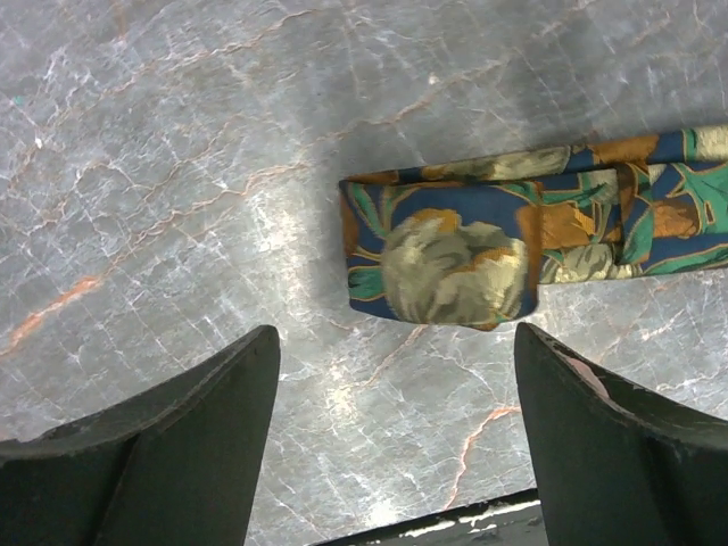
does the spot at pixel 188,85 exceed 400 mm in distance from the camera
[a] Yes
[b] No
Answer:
b
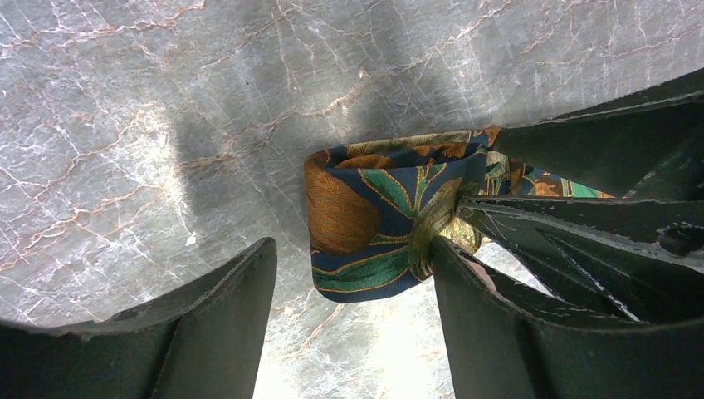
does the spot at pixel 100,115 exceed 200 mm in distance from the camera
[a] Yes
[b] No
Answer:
b
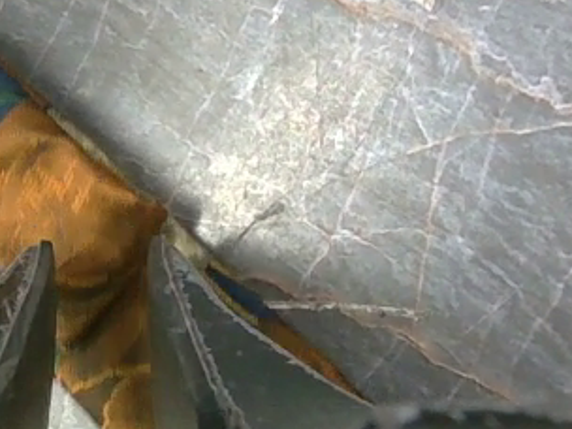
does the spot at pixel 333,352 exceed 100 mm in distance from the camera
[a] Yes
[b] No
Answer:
a
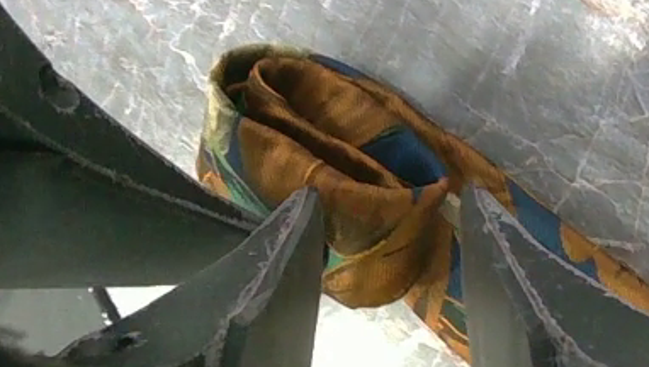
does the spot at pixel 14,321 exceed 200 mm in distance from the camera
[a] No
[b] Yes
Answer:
b
